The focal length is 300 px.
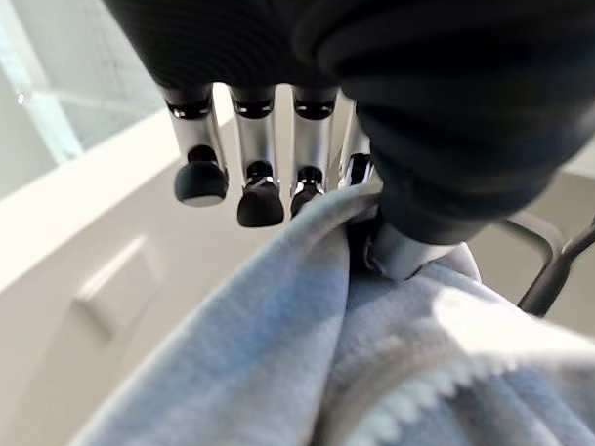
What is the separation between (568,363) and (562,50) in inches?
3.11

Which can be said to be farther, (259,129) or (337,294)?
(259,129)

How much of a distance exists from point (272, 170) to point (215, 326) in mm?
89

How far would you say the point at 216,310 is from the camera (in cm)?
7.4

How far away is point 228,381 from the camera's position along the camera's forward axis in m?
0.067

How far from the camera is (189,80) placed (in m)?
0.088

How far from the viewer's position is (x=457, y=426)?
68 mm

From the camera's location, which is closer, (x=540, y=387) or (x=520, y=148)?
(x=520, y=148)

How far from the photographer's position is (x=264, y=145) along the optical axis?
0.448ft

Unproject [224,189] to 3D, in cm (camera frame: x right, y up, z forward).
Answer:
(-2.9, 1.3, 12.4)

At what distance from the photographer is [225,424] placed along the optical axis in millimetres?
63

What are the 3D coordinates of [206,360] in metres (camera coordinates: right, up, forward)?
(-0.021, -0.031, 0.068)

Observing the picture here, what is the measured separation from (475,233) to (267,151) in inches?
3.63

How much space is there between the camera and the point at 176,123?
114 mm

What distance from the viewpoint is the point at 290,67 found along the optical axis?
78 mm

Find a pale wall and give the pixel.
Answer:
[91, 282]

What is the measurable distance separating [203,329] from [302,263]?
0.030 m

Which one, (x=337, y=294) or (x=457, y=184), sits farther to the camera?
(x=337, y=294)

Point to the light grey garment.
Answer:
(305, 360)
